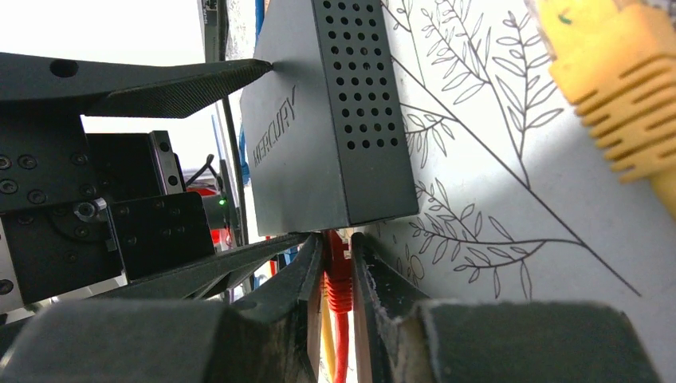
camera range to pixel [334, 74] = 105 mm
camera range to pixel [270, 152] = 179 mm
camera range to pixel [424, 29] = 97 mm
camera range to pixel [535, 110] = 70 mm
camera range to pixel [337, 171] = 104 mm
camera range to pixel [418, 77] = 102 mm
